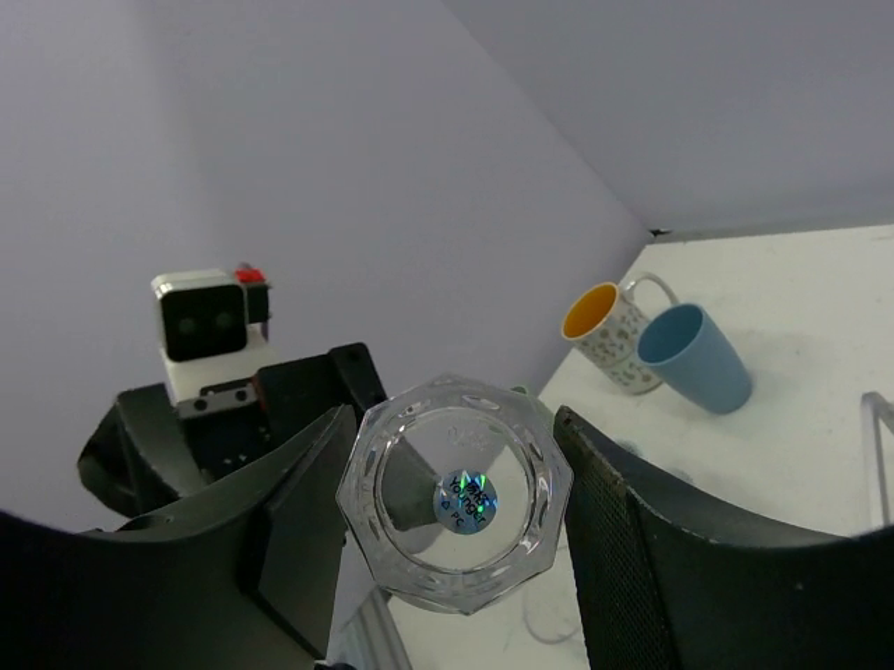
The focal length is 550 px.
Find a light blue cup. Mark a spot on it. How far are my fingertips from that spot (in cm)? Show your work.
Where the fingertips would meet: at (452, 409), depth ≈ 14.9 cm
Light blue cup: at (690, 366), depth ≈ 51.2 cm
Forward = object depth - fingertip depth = 51.2 - 14.9 = 36.3 cm
Right of the fingertips ≈ 21.9 cm
Down from the fingertips ≈ 0.4 cm
Straight-line distance = √(forward² + right² + down²) = √(36.3² + 21.9² + 0.4²) = 42.4 cm
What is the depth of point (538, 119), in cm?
85.9
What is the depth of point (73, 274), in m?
0.674
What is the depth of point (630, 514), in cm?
8.1
